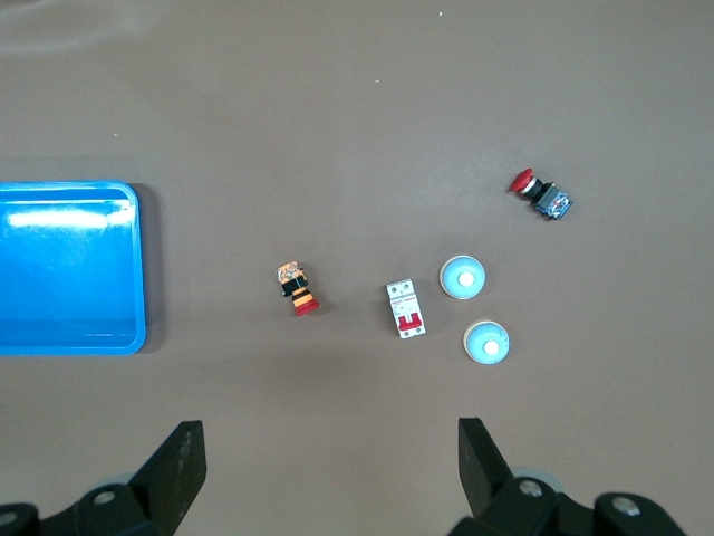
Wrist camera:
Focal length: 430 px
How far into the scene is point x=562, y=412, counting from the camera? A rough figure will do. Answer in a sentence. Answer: It's 64 centimetres away.
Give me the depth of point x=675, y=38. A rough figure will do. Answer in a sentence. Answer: It's 59 centimetres away.
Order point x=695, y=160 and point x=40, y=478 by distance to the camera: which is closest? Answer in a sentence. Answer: It looks like point x=695, y=160 is nearer.
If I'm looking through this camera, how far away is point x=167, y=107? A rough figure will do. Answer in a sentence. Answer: The camera is 64 centimetres from point x=167, y=107.
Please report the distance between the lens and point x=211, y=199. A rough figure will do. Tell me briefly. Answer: Estimated at 65 centimetres.
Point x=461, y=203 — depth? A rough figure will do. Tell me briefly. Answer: Looks like 63 centimetres.
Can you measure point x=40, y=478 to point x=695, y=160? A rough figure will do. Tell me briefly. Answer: approx 113 centimetres
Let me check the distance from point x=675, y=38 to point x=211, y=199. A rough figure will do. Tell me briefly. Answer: About 69 centimetres.
